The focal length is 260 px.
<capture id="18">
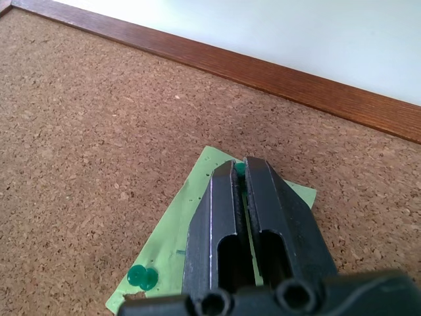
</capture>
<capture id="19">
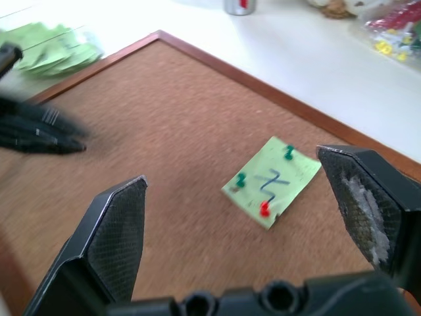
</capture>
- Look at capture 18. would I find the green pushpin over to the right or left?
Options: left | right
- left
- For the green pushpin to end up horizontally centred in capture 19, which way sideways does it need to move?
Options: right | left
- left
